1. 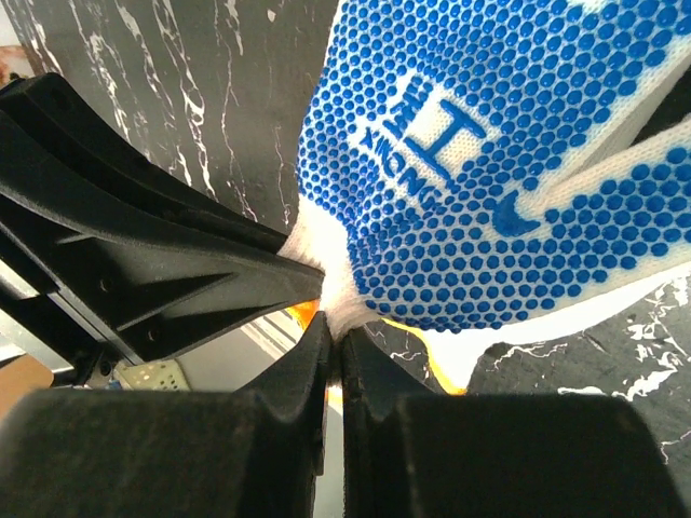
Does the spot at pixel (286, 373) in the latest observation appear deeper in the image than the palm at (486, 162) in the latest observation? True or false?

False

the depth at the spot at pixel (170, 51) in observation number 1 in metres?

Roughly 0.273 m.

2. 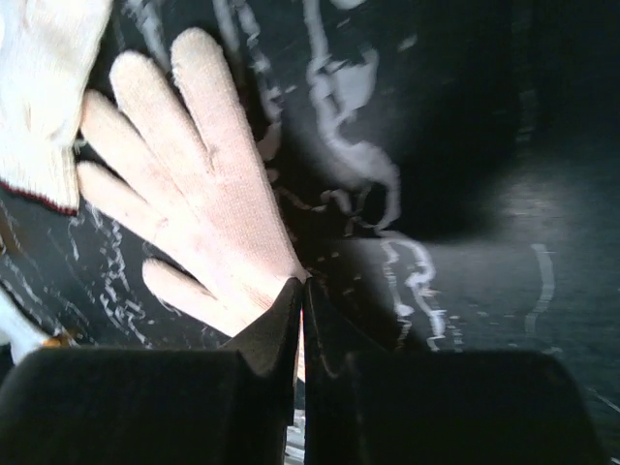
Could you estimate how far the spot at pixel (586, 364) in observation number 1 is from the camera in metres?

Depth: 0.169 m.

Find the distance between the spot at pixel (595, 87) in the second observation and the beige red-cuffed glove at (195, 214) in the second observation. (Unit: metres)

It comes to 0.157 m.

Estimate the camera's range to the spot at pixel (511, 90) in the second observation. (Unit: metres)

Around 0.109 m.

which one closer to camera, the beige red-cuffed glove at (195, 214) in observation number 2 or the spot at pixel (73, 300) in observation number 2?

The beige red-cuffed glove at (195, 214) in observation number 2 is closer.

